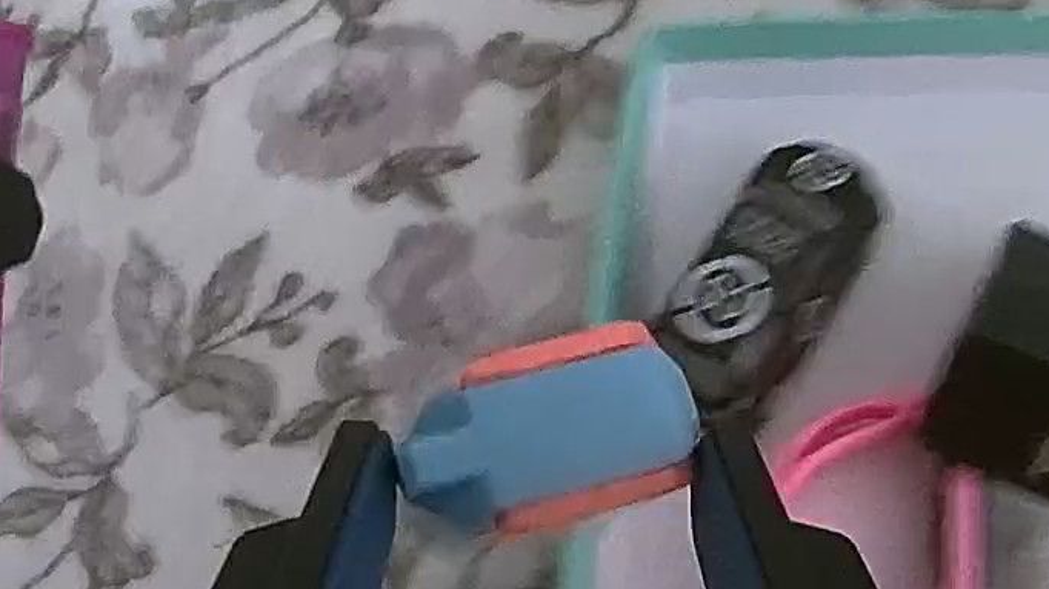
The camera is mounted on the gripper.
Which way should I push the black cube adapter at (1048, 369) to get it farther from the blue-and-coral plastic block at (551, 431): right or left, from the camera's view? right
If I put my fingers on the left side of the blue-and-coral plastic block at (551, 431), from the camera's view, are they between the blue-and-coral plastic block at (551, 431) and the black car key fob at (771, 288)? no
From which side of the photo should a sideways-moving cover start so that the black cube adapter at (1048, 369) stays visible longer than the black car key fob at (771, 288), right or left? left
